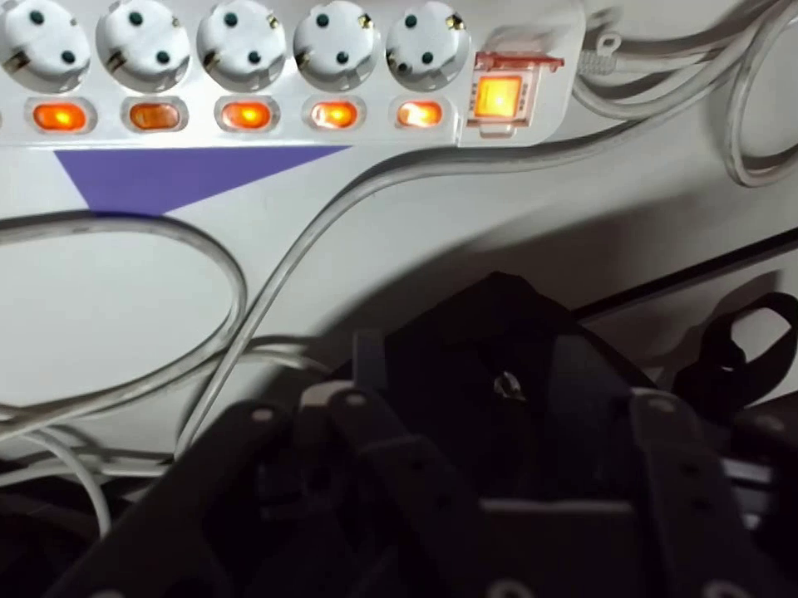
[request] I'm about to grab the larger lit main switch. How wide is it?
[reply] 2.2 cm wide.
